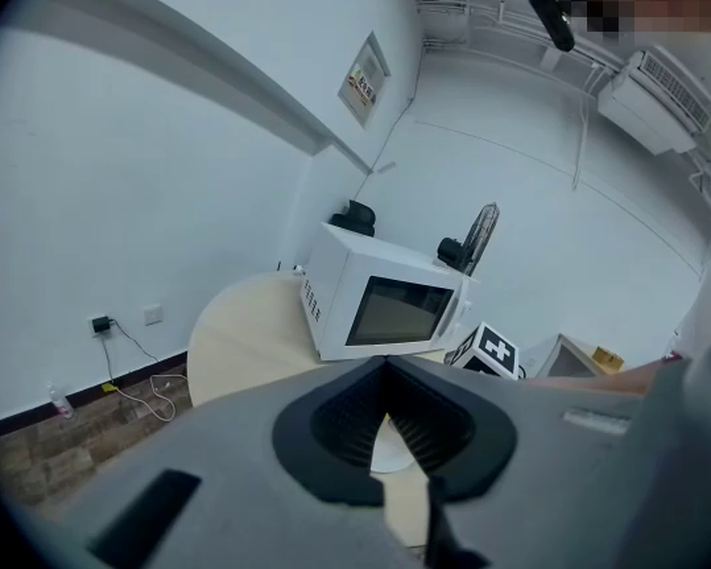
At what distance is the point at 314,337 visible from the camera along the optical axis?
456 millimetres

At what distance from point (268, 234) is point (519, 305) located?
210.7cm

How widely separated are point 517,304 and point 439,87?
2.268 m

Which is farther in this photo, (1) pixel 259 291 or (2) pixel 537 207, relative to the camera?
(2) pixel 537 207

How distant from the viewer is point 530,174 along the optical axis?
119.0cm

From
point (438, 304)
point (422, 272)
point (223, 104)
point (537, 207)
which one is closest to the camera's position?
point (422, 272)

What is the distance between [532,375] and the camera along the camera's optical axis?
1508mm

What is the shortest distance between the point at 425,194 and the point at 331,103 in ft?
3.583

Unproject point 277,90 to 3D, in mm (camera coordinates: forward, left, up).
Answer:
(628, 380, 845)

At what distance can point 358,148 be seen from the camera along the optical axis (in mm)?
1309

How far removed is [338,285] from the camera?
0.373m

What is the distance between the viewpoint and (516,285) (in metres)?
1.435

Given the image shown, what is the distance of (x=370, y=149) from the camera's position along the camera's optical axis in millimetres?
1446

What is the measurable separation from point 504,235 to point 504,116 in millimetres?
1171

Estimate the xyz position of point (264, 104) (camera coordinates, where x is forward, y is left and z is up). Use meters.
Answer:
(0.717, 0.478, 0.857)

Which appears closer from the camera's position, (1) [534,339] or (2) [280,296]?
(2) [280,296]

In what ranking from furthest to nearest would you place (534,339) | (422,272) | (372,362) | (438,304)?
(534,339), (438,304), (422,272), (372,362)

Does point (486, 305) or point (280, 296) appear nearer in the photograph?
point (280, 296)

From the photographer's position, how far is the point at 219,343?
370mm

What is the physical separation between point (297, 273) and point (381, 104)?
1528mm

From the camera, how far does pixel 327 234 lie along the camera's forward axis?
480 mm

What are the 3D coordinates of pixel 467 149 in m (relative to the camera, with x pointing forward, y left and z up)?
(1.367, -0.991, 1.202)

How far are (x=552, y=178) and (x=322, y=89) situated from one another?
1979 millimetres
